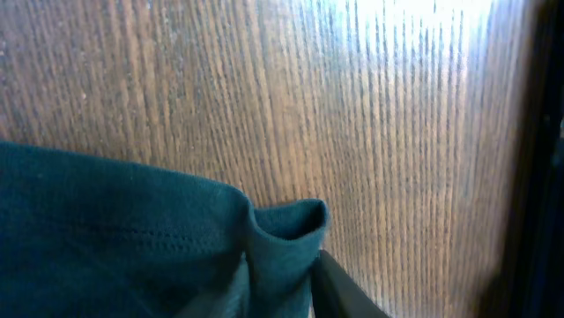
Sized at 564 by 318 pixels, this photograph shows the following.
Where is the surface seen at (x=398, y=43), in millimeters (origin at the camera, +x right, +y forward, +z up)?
(38, 90, 36)

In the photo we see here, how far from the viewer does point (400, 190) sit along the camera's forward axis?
104 millimetres

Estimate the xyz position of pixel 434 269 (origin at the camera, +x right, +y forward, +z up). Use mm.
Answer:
(63, 116, -46)

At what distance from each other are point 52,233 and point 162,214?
34 millimetres

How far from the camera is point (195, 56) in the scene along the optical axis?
0.269ft

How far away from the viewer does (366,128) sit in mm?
96

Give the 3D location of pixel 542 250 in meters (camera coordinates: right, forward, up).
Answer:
(0.103, 0.111, -0.036)

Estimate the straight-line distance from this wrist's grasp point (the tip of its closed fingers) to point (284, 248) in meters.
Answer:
0.015

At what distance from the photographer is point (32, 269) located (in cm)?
8.9

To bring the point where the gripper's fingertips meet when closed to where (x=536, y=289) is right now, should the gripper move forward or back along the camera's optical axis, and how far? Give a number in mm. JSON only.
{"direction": "forward", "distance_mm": 22}

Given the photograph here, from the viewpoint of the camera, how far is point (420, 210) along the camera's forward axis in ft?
0.353

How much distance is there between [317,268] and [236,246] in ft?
0.095

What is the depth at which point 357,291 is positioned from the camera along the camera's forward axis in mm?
64

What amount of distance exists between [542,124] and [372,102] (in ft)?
0.222

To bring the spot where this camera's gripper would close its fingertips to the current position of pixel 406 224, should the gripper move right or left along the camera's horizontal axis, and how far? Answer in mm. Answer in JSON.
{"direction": "right", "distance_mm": 49}

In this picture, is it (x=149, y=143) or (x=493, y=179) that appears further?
(x=493, y=179)

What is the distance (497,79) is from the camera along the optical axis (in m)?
0.099

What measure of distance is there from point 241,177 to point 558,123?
0.368 feet

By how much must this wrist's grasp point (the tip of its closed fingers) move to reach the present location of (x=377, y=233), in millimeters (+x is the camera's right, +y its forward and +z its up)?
(37, 13, 6)

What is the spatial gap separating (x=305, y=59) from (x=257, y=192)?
0.045 metres

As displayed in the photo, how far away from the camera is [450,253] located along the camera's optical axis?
11.6 centimetres

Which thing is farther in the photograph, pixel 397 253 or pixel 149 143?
pixel 397 253

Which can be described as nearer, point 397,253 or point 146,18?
point 146,18

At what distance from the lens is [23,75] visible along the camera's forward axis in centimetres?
7.7

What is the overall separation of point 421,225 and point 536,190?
0.047m
